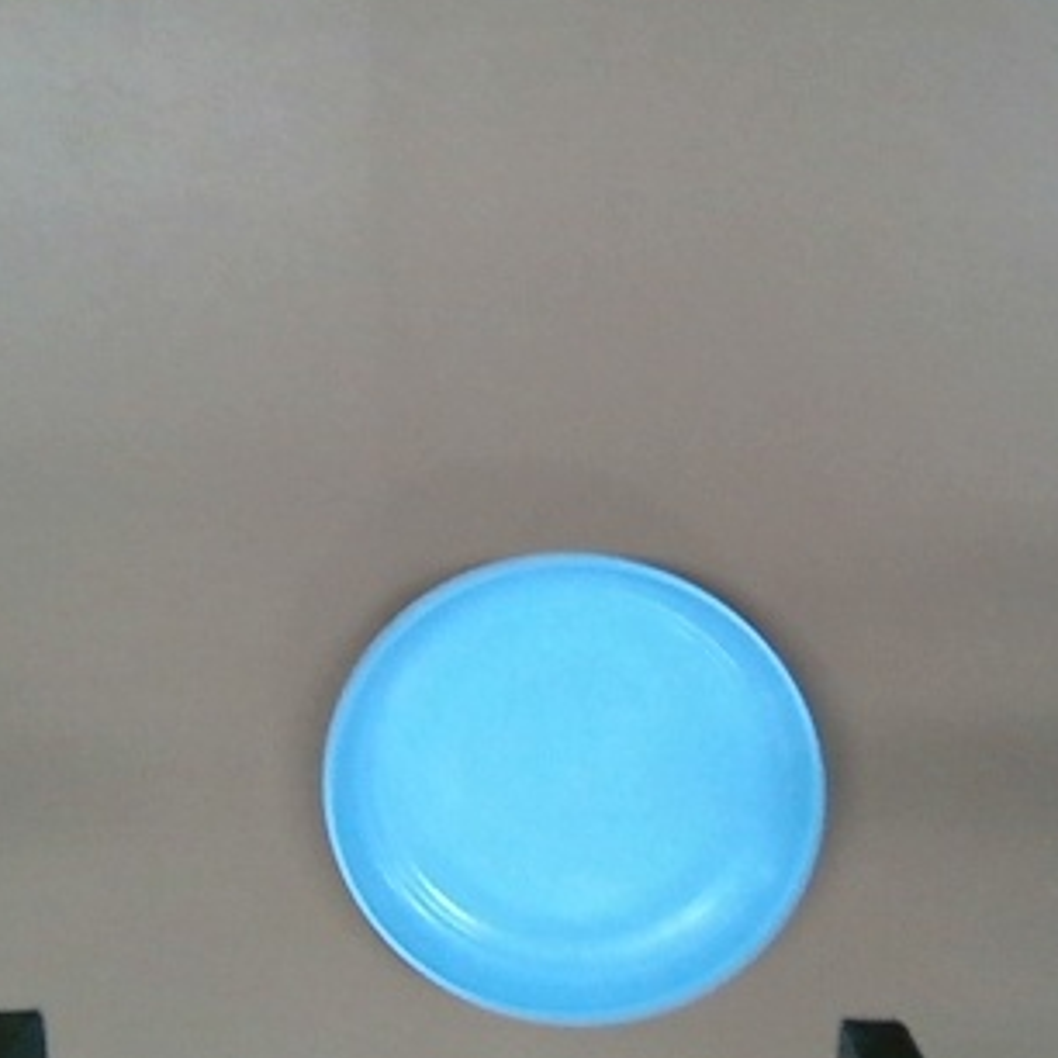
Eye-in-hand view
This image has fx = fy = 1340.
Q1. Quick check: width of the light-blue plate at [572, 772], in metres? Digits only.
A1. 0.198

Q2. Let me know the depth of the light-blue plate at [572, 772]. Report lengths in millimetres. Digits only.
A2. 541

